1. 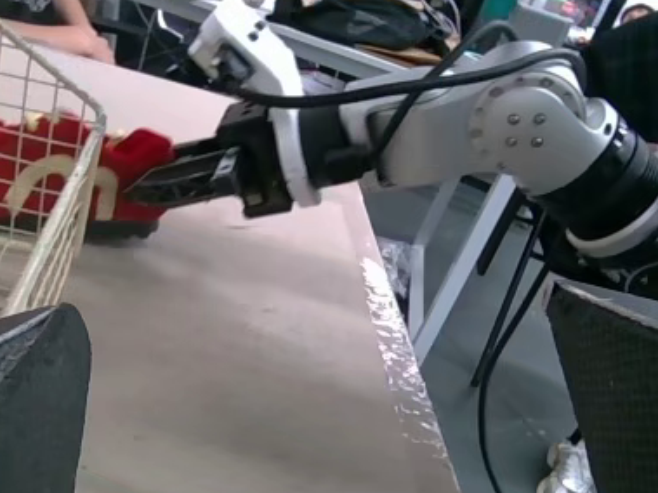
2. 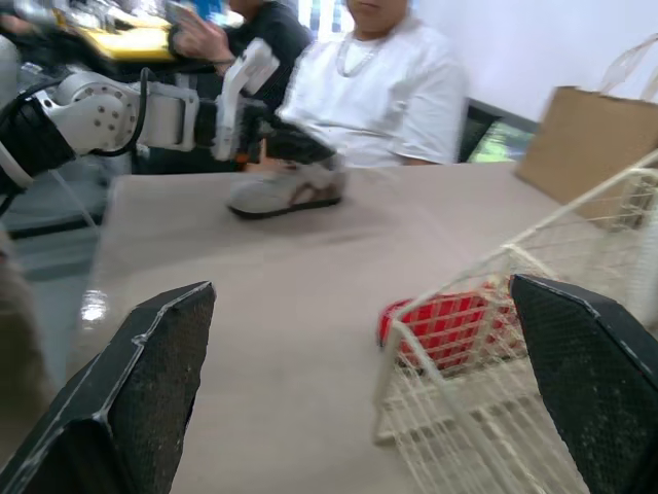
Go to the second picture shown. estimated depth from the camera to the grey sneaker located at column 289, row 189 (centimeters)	47.4
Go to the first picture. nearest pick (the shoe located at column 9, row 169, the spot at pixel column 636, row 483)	spot at pixel column 636, row 483
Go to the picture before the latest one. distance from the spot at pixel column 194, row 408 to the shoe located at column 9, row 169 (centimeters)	16.6
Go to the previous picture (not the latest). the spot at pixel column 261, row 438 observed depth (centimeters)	30.9
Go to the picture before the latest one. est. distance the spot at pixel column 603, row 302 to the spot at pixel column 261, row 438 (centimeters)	24.1
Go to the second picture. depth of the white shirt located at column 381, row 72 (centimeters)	86.5
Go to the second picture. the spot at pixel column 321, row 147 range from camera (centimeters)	45.8
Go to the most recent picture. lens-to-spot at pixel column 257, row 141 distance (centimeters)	43.1
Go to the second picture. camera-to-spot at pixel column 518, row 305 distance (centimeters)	10.0
